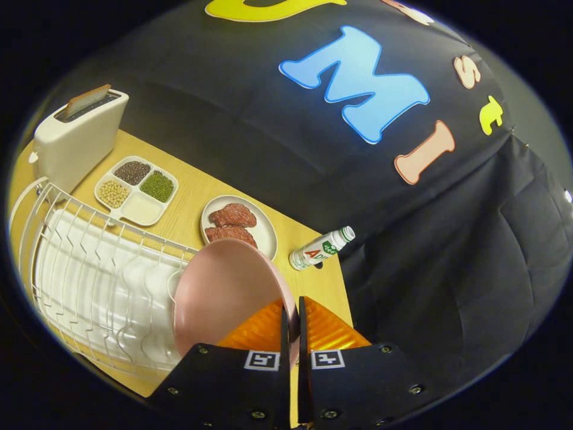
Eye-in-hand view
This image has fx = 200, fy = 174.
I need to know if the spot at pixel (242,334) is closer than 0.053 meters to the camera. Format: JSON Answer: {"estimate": false}
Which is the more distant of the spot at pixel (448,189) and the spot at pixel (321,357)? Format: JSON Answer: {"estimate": "spot at pixel (448,189)"}
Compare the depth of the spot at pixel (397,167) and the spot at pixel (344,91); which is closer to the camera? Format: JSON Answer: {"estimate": "spot at pixel (344,91)"}
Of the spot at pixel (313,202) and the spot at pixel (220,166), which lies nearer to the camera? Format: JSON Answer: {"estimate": "spot at pixel (220,166)"}
